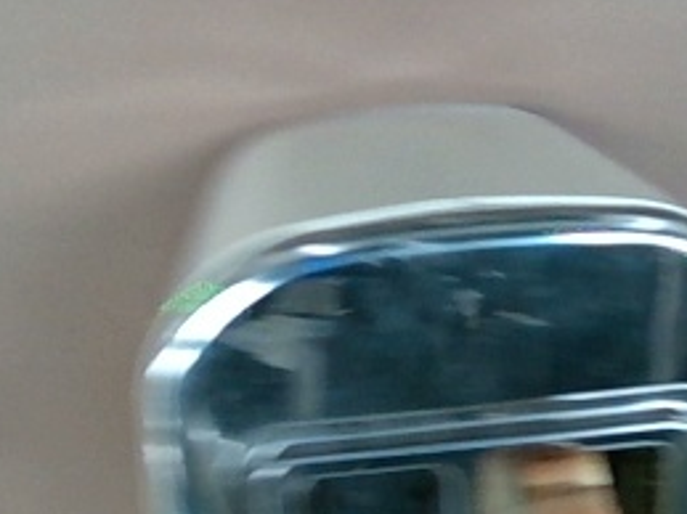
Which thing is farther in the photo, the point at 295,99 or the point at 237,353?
the point at 295,99

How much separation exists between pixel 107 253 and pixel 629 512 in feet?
0.749

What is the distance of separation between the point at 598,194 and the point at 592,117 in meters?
0.175

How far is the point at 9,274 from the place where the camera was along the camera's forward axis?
39.8 centimetres

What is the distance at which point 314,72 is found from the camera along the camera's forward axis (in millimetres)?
383

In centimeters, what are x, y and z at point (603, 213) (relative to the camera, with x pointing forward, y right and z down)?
(22.3, 5.7, -0.9)

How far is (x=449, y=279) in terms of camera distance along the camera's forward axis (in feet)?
0.719

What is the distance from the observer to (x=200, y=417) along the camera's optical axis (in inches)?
8.82

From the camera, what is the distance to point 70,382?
0.412 metres

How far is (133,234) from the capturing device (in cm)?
39.6

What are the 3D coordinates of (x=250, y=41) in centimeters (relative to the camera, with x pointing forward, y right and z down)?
(37.9, -3.3, -7.8)

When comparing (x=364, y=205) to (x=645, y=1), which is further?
(x=645, y=1)

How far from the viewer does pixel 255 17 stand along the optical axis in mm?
377

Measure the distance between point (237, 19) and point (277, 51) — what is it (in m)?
0.018

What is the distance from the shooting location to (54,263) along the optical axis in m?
0.398

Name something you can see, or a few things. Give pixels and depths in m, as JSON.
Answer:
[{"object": "toaster", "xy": [452, 300], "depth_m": 0.220}]
